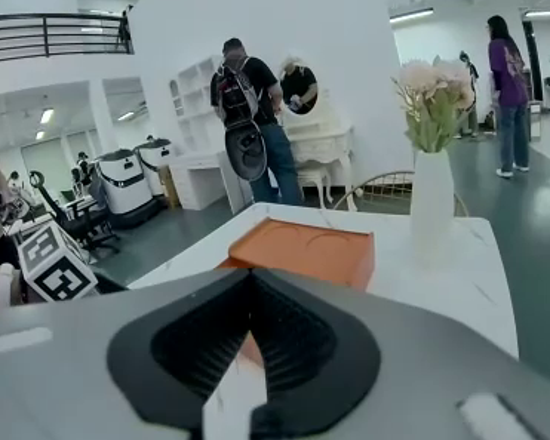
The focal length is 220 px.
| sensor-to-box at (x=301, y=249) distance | 1.4 feet. |
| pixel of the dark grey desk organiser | Dark grey desk organiser not visible. |
